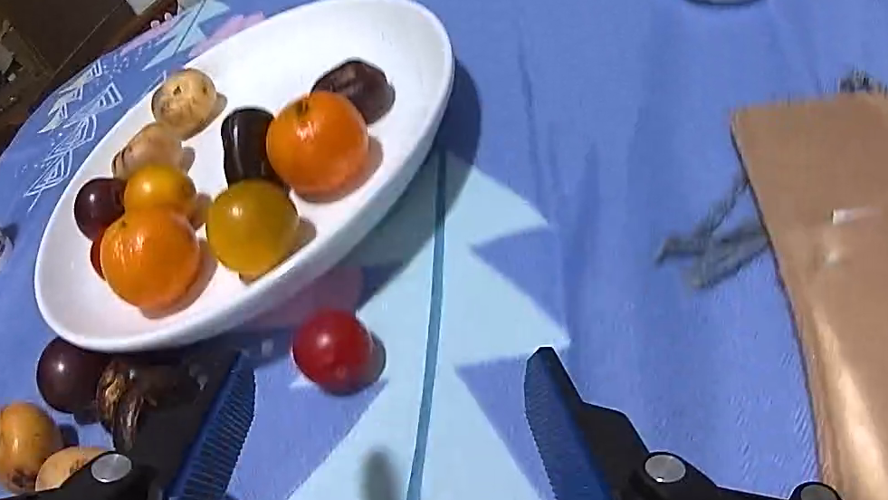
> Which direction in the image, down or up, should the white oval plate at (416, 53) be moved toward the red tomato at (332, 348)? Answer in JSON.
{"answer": "down"}
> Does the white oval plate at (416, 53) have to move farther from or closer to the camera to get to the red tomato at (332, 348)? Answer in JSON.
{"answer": "closer"}
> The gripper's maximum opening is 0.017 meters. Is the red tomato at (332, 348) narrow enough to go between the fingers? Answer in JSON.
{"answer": false}
